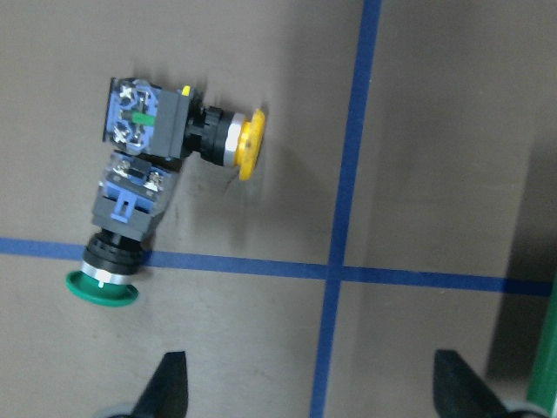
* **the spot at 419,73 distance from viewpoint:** 23.2 centimeters.
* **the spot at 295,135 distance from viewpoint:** 23.5 centimeters.
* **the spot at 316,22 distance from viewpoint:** 22.4 centimeters.
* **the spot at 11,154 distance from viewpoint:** 22.7 centimeters.
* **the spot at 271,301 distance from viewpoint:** 25.4 centimeters.
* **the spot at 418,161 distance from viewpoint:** 24.2 centimeters.
